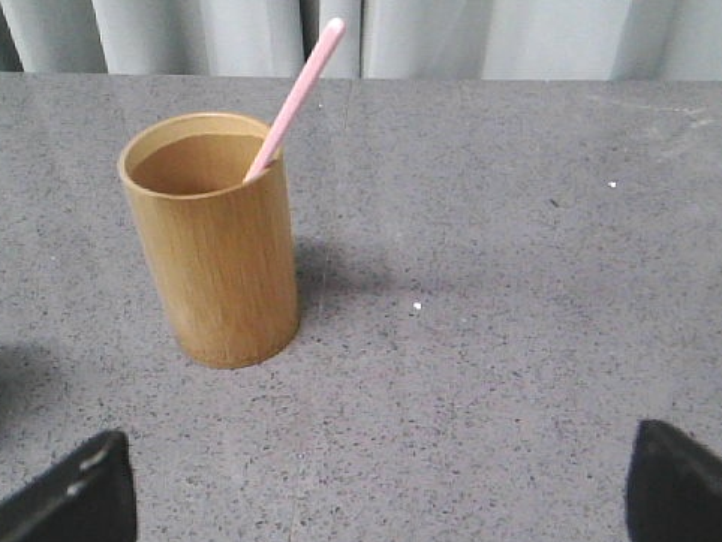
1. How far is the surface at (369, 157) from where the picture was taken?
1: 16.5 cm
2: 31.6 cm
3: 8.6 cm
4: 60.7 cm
4
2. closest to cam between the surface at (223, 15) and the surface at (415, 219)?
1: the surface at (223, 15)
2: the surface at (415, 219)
2
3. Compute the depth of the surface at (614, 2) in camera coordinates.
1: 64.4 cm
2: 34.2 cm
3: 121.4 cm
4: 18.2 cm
1
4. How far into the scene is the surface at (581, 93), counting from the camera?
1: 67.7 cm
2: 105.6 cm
1
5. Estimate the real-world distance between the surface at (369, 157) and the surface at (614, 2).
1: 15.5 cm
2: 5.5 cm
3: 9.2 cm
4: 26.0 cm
4
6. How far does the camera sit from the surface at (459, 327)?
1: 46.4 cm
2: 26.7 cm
1
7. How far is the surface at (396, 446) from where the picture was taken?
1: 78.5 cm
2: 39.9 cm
2
